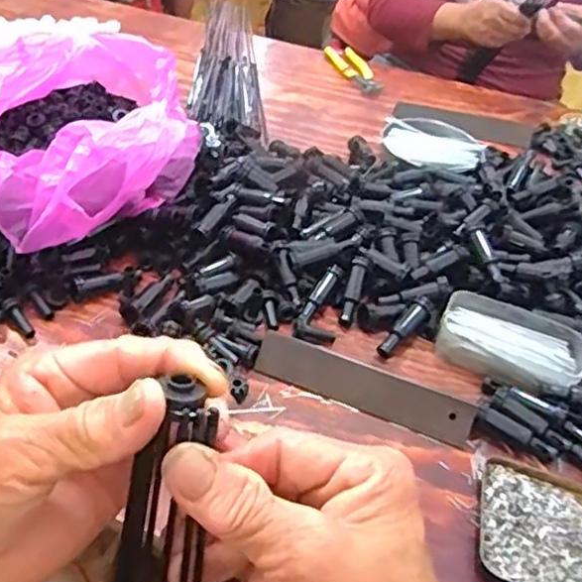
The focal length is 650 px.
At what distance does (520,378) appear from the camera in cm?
56.6

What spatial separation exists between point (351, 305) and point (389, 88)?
52.7 centimetres

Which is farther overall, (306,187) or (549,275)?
(306,187)

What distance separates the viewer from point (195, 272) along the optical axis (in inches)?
23.95

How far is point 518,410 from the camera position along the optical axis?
542 mm

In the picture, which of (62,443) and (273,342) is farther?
(273,342)

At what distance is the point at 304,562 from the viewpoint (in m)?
0.213

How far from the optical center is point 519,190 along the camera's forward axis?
0.750 metres

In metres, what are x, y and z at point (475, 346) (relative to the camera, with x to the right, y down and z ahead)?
(0.157, 0.046, 0.578)

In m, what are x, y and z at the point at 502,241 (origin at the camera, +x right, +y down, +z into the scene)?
(0.206, -0.050, 0.655)

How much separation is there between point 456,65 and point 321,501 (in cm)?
117.3

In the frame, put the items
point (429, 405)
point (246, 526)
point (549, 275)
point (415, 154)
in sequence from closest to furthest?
1. point (246, 526)
2. point (429, 405)
3. point (549, 275)
4. point (415, 154)

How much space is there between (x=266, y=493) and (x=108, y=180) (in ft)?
1.320

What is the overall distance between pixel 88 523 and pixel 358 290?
393 mm

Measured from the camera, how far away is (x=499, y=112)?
3.355 feet

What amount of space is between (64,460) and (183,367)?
0.169 ft

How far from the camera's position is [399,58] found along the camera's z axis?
134.0cm

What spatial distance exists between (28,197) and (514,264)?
45.6 cm

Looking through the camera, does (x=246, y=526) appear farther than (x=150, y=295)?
No

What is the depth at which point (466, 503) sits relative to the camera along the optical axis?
0.492 meters

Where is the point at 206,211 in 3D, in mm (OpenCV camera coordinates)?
(-84, -79, 635)

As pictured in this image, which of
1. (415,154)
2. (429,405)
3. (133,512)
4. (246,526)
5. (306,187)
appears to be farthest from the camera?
(415,154)

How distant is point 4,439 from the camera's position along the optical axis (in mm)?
219
